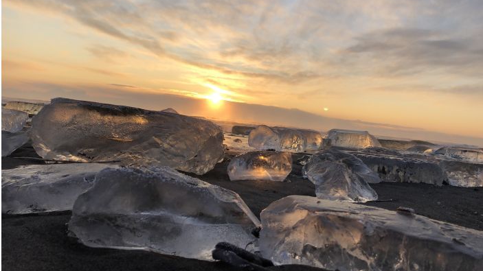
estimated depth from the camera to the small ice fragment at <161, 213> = 0.857 m
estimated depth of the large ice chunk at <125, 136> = 1.533 m
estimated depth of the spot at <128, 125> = 1.548 m
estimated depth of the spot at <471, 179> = 2.125 m
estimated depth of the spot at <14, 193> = 0.977 m
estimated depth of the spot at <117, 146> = 1.515 m
